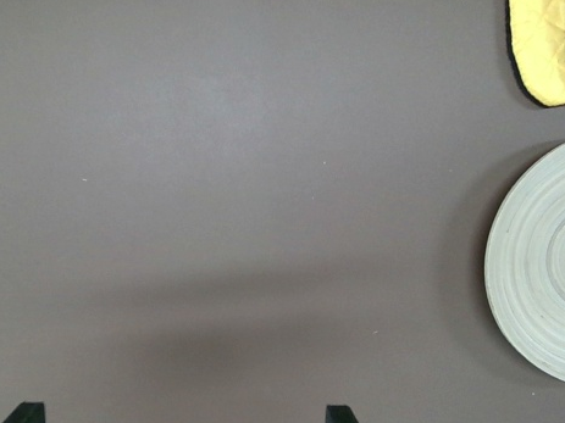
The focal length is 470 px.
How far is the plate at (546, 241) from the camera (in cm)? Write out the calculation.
True size ≈ 24.8 cm
Edge pixels: (544, 156), (544, 369)
Size in pixels = 369 - 156 = 213 px
Distance from the camera = focal length × true size / size in pixels = 470 × 24.8 / 213 = 54.7 cm
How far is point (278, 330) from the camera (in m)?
0.57
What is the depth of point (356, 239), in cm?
55.3
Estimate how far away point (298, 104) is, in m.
0.54
